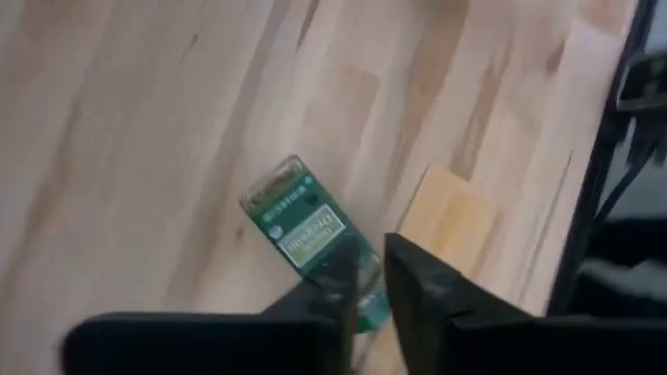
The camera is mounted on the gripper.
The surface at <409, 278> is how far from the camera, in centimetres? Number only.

7.7

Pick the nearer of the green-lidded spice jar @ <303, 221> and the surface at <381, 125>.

green-lidded spice jar @ <303, 221>

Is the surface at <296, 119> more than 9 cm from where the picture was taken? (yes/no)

Yes.

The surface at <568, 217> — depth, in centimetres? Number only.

27.1

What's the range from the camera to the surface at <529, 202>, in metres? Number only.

0.264

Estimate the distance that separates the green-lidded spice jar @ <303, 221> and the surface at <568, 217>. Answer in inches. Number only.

8.8

